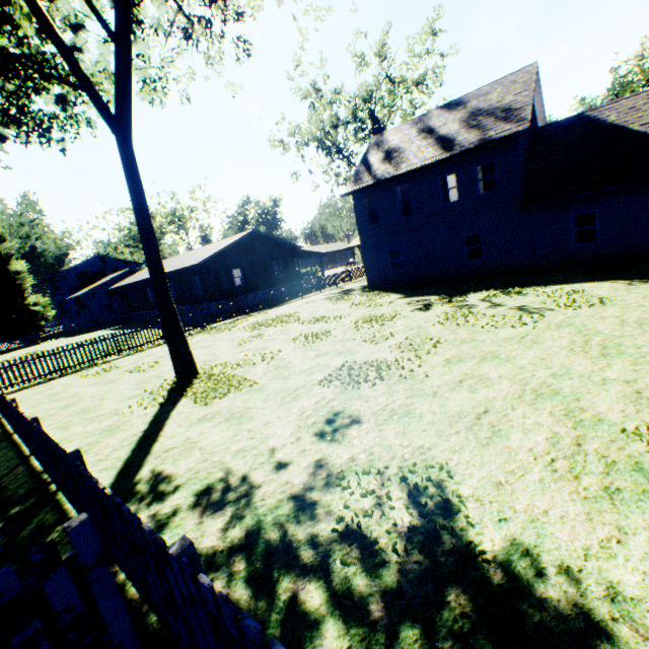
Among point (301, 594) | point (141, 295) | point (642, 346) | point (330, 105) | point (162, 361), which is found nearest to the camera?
point (301, 594)

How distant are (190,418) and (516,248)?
18.0 m

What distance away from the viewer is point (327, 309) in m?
18.6

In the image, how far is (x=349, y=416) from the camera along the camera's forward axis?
585cm

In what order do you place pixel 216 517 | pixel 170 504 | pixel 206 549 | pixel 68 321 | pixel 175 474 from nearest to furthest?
pixel 206 549 → pixel 216 517 → pixel 170 504 → pixel 175 474 → pixel 68 321

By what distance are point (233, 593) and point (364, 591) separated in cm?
122

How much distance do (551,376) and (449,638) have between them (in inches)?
191

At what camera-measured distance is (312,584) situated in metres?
2.94

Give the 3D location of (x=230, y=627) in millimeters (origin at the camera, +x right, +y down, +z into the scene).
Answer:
(-470, 1516, 1625)

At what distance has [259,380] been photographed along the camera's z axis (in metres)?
8.77

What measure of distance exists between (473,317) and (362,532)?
8924mm

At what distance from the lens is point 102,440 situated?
6.98m

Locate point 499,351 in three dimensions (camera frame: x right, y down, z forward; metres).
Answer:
(4.00, 0.61, 7.41)

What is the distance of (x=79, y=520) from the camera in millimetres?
2412

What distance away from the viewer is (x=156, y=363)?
43.7ft

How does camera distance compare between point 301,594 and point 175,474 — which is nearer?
point 301,594

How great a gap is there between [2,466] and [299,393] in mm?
6267

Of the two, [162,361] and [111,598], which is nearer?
[111,598]

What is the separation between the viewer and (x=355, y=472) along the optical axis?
4.28m

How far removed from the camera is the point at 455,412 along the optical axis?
5.27 meters

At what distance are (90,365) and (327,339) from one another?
12.4 m

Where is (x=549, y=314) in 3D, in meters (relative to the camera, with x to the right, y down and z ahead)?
(6.46, -0.28, 9.33)
